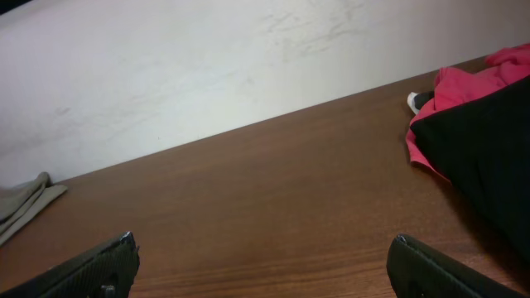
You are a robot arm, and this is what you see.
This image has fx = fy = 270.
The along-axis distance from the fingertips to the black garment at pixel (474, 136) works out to 0.218 metres.
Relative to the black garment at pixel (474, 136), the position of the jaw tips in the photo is lower.
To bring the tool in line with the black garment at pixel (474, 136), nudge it right.
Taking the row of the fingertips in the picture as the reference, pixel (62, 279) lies below it.
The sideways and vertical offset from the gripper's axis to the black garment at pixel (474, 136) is 0.245 metres right and 0.045 metres down.
